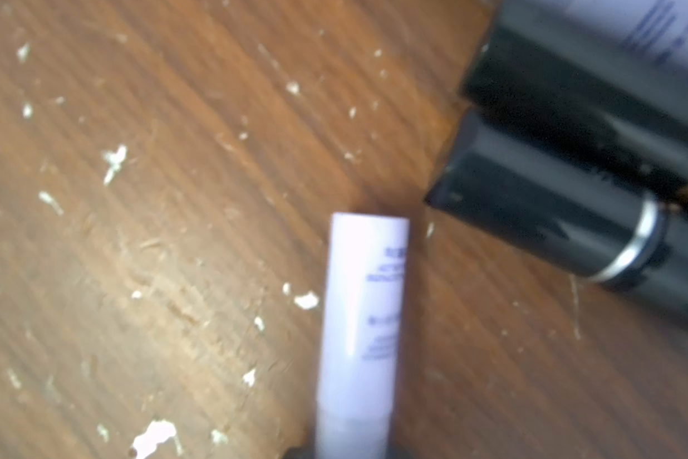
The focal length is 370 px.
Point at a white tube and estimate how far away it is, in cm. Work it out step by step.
Location: (369, 242)
Edge pixels: (317, 398), (392, 404)
Span in pixels = √((392 − 317)² + (404 − 398)²) = 75 px
Physical span ≈ 1.8 cm
Depth = focal length × physical span ÷ span in pixels = 370 × 1.8 ÷ 75 = 8.9 cm
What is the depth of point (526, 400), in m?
0.098
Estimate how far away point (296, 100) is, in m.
0.095
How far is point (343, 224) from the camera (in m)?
0.083
